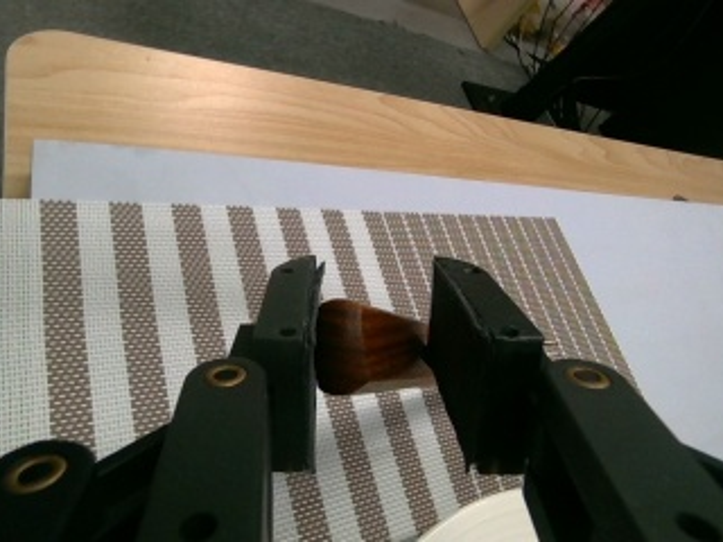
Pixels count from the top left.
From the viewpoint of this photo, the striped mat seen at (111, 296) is 6.5 inches away.
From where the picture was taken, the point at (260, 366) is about 2.9 inches away.
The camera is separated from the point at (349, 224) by 9.2 inches.
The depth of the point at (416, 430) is 7.9 inches.
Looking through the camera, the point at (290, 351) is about 3.0 inches away.
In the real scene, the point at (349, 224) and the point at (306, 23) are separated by 57.7 inches, point to point.
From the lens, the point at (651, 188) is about 18.7 inches away.
